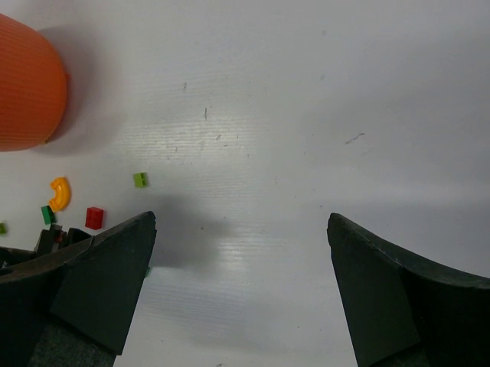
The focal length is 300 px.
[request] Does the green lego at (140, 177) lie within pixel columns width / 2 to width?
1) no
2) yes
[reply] 1
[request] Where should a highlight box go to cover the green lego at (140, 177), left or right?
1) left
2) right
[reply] 1
